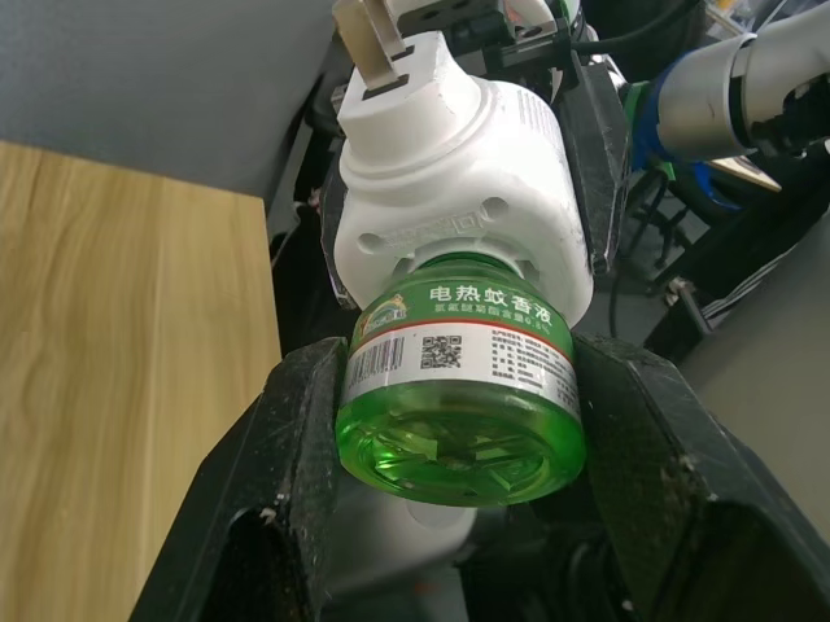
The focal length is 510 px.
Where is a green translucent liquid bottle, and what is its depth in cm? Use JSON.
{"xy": [459, 414], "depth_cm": 7.4}
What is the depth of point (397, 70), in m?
0.10
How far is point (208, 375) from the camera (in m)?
0.40
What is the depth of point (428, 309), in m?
0.08
